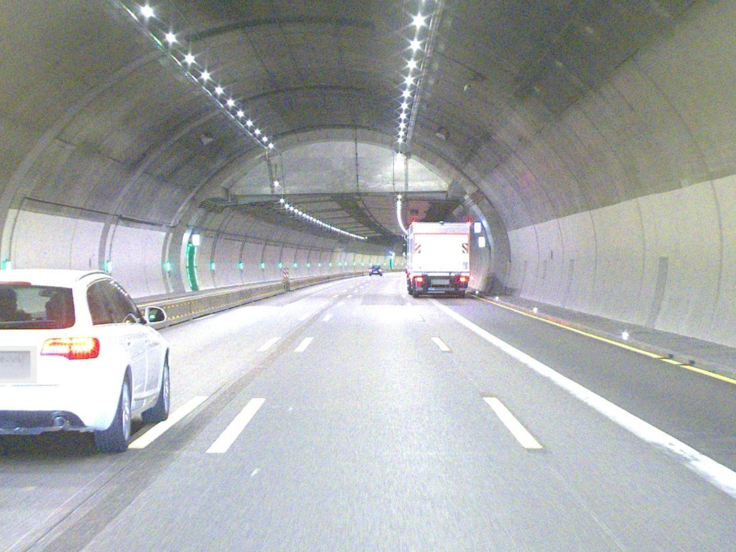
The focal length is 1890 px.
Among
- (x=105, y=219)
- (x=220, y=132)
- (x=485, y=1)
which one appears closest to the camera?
(x=485, y=1)

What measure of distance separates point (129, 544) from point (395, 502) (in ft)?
7.71

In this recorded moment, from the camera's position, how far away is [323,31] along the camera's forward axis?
54.8 meters

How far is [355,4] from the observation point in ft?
159

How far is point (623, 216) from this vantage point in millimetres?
51410

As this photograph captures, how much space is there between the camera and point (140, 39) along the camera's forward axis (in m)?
47.6

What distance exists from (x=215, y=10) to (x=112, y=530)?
1499 inches

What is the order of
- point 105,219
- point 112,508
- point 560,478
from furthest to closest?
point 105,219
point 560,478
point 112,508

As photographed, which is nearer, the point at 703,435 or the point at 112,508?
the point at 112,508

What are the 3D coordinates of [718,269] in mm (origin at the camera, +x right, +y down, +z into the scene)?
(6863, -113, 36941)

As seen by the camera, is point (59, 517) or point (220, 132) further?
point (220, 132)

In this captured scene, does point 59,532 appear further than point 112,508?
No

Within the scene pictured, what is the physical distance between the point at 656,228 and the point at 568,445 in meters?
29.8

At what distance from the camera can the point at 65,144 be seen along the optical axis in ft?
173

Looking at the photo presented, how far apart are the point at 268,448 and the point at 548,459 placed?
7.59 ft

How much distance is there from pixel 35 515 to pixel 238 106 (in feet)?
194

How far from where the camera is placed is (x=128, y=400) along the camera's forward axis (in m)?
14.4

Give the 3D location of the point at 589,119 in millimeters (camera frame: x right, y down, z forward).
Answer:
(5580, -3905, 47524)

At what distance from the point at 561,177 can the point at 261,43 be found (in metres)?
12.2

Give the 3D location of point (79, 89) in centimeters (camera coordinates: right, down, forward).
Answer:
(-741, -476, 4850)

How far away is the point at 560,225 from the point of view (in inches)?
2801

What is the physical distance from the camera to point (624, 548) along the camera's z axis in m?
10.2

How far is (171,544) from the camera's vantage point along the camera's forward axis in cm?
1011
